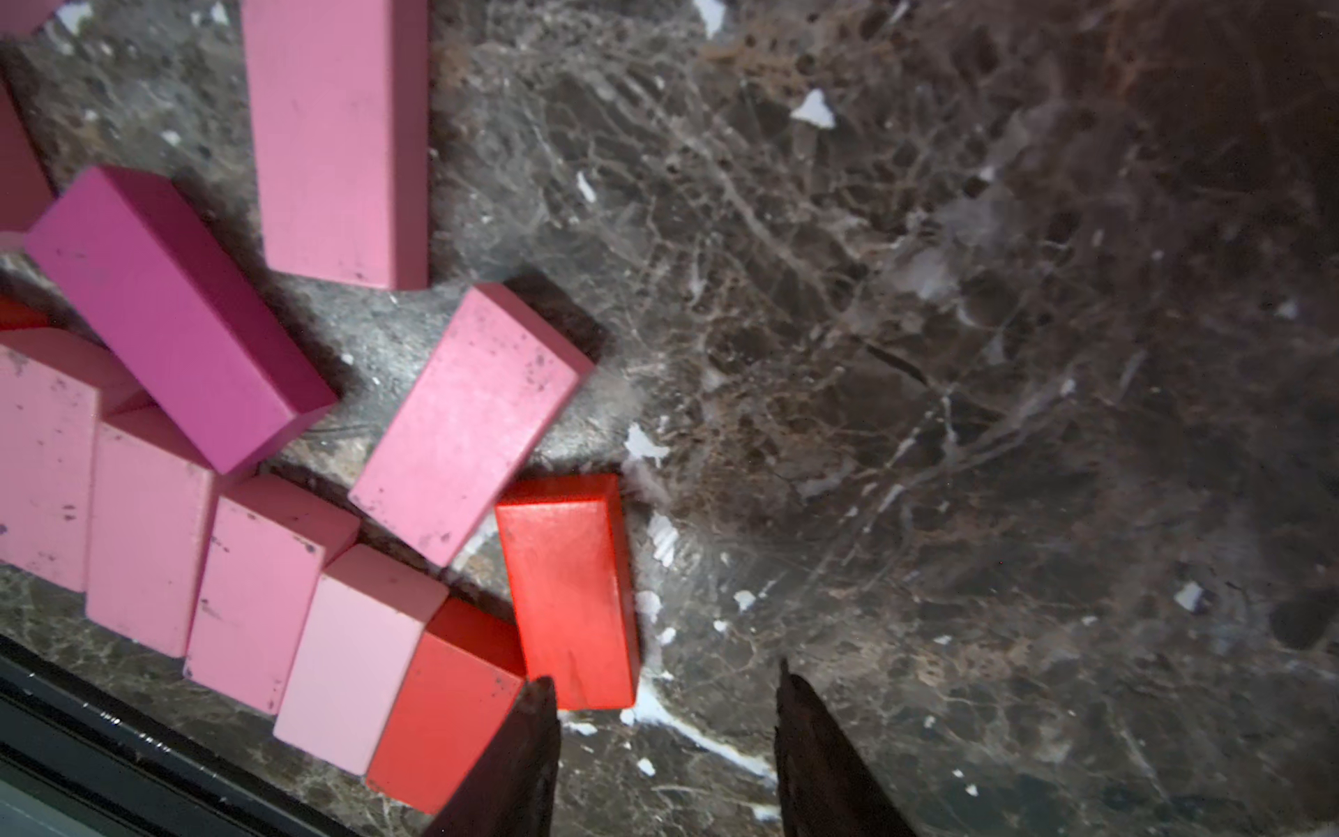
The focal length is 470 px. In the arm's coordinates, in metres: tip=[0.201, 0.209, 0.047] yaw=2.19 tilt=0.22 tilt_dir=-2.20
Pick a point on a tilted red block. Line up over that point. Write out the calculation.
Tilted red block: pixel (572, 586)
Spot straight below the gripper: (676, 584)
Gap right in the image ≈ -0.026 m
Gap up in the image ≈ 0.006 m
Image right, in the arm's axes = (cos(yaw), sin(yaw)) = (cos(2.19), sin(2.19)) = (-0.580, 0.814)
Image up, in the arm's axes = (-sin(yaw), cos(yaw)) = (-0.814, -0.580)
Move = gap right × image right + gap up × image up = -0.026 × (-0.580, 0.814) + 0.006 × (-0.814, -0.580) = (0.010, -0.025) m
Target = tip + move = (0.201, 0.209) + (0.010, -0.025) = (0.211, 0.184) m
Length of the move = √(0.010² + (-0.025)²) = 0.027 m
Lined up already (within 0.02 m)? 0.027 ≥ 0.02, so no
